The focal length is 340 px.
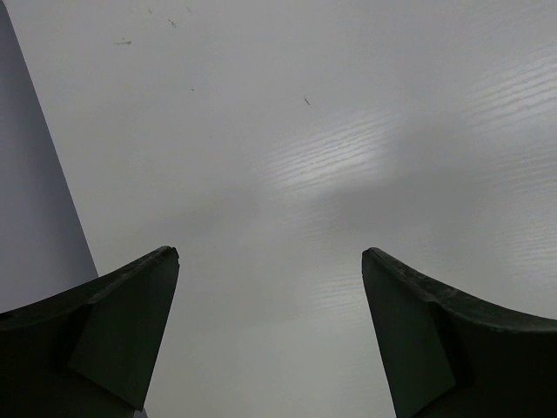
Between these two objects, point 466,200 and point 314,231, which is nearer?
point 466,200

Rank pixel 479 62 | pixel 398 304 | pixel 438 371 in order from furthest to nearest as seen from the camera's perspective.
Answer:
pixel 479 62
pixel 398 304
pixel 438 371

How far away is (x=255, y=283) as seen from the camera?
32.1 centimetres

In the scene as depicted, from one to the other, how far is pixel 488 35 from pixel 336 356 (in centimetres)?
28.0

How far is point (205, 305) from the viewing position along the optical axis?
13.47 inches

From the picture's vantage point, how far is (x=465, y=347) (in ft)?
0.216

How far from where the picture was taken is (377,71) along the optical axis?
0.849ft

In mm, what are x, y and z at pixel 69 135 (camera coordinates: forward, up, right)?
(360, 84, -226)

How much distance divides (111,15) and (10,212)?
222mm

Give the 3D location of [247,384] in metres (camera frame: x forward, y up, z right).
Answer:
(0.343, -0.173, -0.034)

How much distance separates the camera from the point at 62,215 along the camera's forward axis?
38.6 centimetres

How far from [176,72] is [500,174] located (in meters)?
0.283

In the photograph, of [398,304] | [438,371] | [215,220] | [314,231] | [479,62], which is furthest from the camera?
[215,220]

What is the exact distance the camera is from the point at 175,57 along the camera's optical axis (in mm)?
309

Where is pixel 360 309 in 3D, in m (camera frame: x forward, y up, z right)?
(0.294, -0.083, 0.069)

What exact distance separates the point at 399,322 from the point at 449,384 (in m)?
0.030

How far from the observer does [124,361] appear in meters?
0.101

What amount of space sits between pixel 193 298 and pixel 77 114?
22.6 cm

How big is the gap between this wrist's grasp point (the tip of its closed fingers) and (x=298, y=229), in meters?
0.151

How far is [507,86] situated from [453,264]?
133 mm

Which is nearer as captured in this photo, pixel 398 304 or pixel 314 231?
pixel 398 304

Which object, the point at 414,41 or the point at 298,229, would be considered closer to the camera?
the point at 414,41

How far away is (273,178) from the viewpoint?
29.8cm

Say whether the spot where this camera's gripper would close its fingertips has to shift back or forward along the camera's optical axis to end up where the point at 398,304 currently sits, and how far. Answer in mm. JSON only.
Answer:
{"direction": "back", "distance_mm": 47}

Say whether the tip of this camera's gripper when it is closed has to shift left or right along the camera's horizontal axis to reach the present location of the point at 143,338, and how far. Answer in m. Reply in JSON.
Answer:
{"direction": "left", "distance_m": 0.041}

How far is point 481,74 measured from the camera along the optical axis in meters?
0.238

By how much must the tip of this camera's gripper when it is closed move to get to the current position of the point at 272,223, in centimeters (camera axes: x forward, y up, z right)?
(15.6, 0.8, -0.1)
